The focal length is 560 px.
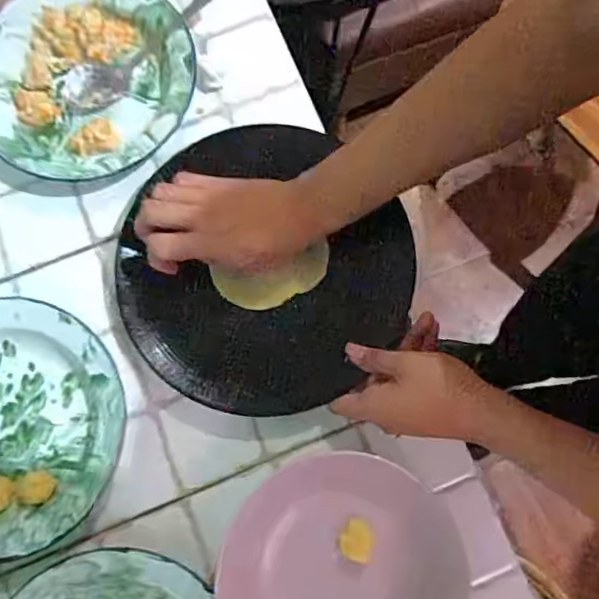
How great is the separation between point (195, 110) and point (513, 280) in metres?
1.078

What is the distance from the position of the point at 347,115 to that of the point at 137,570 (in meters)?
0.959

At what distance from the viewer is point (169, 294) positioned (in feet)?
1.700

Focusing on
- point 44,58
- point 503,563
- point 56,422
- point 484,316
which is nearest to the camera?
point 503,563

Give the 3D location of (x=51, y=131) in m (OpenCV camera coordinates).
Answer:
(-0.243, -0.166, 0.572)

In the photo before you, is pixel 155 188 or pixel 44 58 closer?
pixel 155 188

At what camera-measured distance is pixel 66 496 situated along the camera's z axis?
49.4cm

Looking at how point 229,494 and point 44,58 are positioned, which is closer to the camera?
point 229,494

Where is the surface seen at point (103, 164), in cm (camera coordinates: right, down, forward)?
(-18.2, -12.6, 53.9)

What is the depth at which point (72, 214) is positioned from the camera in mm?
564

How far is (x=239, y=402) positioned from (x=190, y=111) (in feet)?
0.951

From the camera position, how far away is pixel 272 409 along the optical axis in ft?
1.618

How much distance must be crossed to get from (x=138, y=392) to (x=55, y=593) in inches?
6.75

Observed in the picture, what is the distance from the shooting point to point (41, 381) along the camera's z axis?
53.1cm

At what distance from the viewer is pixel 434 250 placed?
144.3cm

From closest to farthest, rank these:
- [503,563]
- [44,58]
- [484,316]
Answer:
1. [503,563]
2. [44,58]
3. [484,316]

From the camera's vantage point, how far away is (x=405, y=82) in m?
1.183

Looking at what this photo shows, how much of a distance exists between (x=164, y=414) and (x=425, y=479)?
0.242 meters

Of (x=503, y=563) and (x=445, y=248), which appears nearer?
(x=503, y=563)

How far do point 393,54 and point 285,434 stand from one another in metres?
0.914

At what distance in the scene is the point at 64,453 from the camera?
517mm

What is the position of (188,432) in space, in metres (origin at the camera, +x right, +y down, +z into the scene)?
(-0.100, 0.120, 0.519)

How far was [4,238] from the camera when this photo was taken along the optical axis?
563 millimetres
